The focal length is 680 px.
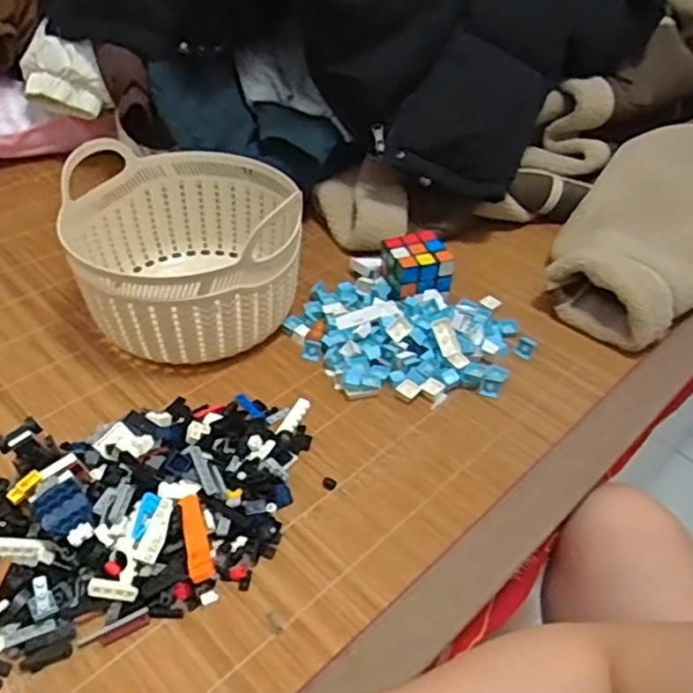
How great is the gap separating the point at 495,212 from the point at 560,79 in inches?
7.94

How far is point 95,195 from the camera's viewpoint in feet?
2.29

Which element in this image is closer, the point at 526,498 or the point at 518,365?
the point at 526,498

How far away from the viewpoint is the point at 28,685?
435 mm

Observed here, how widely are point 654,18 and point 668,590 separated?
815 millimetres

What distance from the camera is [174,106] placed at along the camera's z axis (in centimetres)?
77.9

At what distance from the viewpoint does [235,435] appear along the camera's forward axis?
0.57 m

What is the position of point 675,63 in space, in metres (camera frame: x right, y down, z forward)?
(0.489, -0.421, 1.006)

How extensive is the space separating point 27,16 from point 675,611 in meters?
0.99

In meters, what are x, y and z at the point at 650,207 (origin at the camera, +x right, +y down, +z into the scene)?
(0.367, -0.168, 0.818)

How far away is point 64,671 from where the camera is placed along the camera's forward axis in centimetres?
44.5

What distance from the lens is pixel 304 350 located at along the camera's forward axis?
0.68 meters

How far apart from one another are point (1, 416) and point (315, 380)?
0.933 ft

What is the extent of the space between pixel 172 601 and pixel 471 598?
0.704ft

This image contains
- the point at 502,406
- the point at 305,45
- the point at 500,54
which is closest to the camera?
the point at 502,406

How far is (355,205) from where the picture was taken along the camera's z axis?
2.691ft

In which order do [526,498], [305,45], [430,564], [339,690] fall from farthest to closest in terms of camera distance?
[305,45], [526,498], [430,564], [339,690]

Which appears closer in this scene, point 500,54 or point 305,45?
point 305,45

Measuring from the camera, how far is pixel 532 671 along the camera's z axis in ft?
1.01

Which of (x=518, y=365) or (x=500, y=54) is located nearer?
(x=518, y=365)

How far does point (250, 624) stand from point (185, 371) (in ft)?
0.87

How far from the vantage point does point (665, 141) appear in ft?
2.80

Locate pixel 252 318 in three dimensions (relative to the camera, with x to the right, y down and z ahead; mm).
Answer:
(-88, -26, 632)
